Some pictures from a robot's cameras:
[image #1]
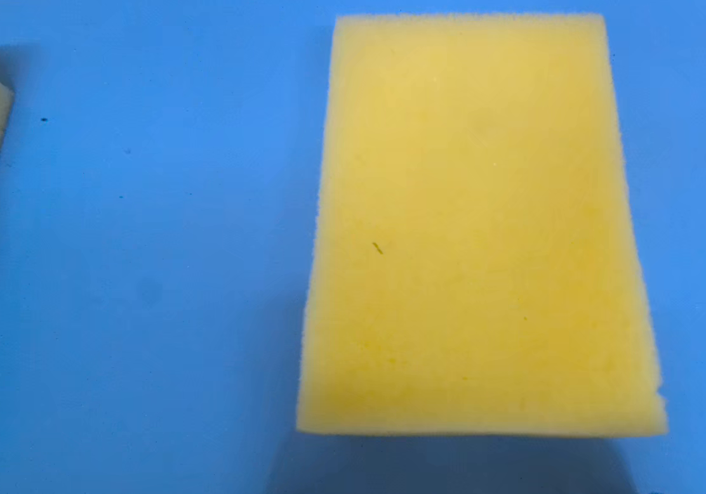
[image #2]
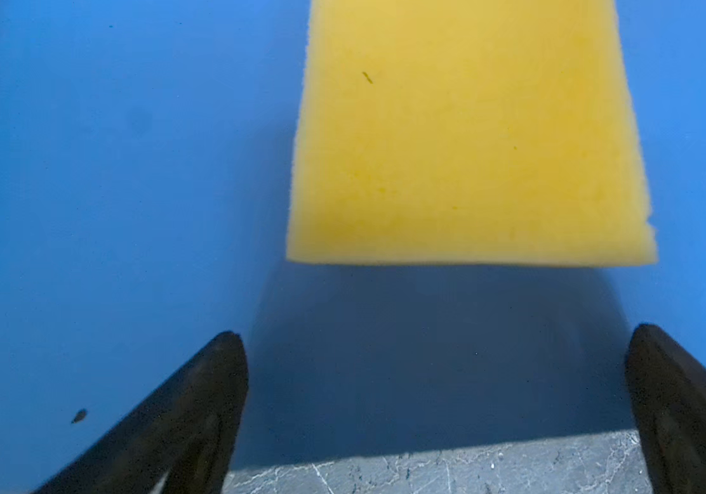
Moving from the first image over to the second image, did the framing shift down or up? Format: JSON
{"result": "down"}
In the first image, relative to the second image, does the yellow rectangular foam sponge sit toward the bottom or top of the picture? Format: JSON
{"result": "bottom"}
